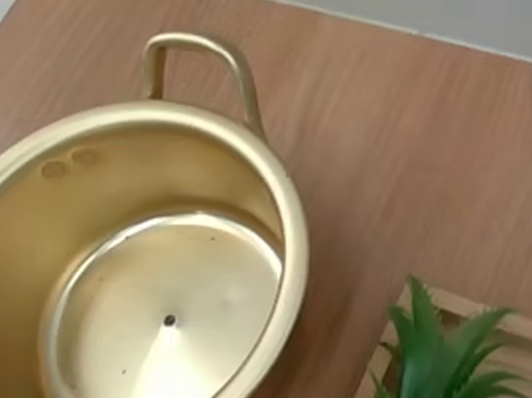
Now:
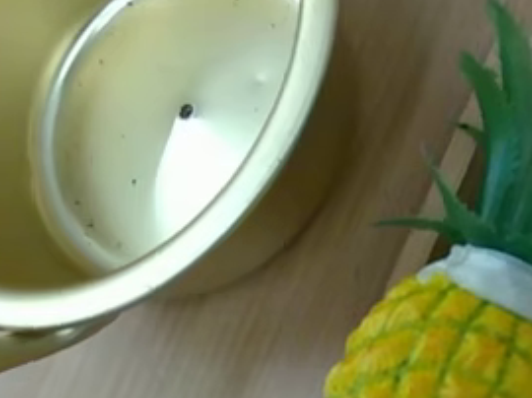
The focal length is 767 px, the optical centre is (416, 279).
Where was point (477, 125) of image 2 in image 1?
[393, 343]
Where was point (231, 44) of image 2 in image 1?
[207, 273]
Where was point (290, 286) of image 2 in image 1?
out of view
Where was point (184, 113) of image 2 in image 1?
[168, 321]
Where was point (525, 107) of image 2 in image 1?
[428, 337]
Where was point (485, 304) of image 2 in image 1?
out of view
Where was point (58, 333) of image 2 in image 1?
out of view
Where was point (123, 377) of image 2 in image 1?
out of view
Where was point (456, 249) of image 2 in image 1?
out of view
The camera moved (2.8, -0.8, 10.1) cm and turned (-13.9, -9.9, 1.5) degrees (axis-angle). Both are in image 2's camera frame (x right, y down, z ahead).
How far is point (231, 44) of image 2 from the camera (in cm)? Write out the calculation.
In image 1: (207, 273)
Lens distortion: small
With the camera's turn undone = (207, 273) rotated by (13.9, 9.9, -1.5) degrees = (338, 89)
Shift in x = 338 - 231 = 107 px
Pixels from centre = 338 - 416 = -78 px
Depth = (focal length * move right - pixels from centre * move ahead) / shift = (767 * 2.8 - (-78) * 10.1) / 107 = (2147.6 - (-787.8)) / 107 = 2935.4 / 107 = 27.4 cm
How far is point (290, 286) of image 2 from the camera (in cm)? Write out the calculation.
In image 1: out of view, so can't triangulate
Depth by eye ~ 25.6 cm
